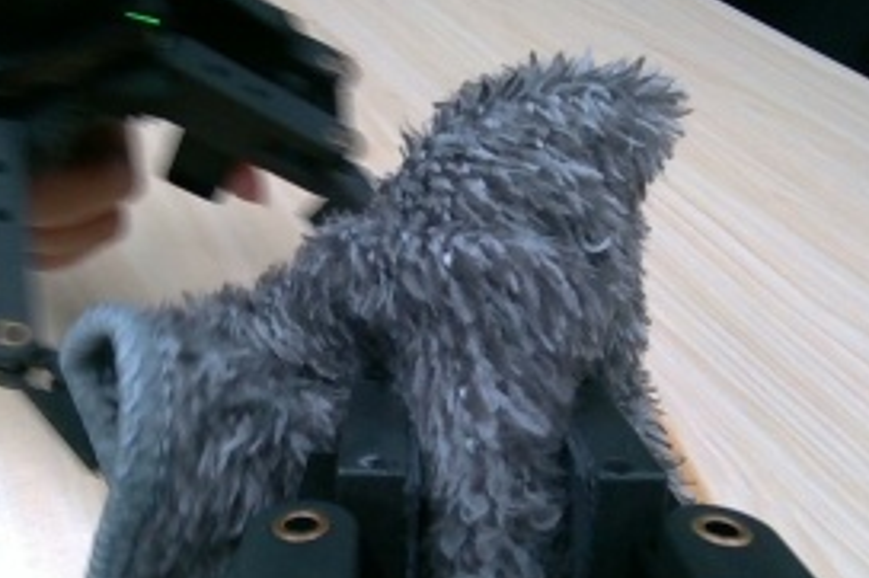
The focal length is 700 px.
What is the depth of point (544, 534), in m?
0.079
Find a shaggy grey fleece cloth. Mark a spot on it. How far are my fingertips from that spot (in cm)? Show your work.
Where the fingertips would meet: at (456, 404), depth ≈ 11.2 cm
Shaggy grey fleece cloth: at (493, 317), depth ≈ 8.2 cm
Ahead = object depth − fingertip depth = 8.2 − 11.2 = -3.0 cm
Right of the fingertips ≈ 0.2 cm
Down from the fingertips ≈ -1.2 cm
Total distance = √(ahead² + right² + down²) = √((-3.0)² + 0.2² + (-1.2)²) = 3.2 cm
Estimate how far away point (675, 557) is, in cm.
6.6
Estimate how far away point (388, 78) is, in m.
0.415
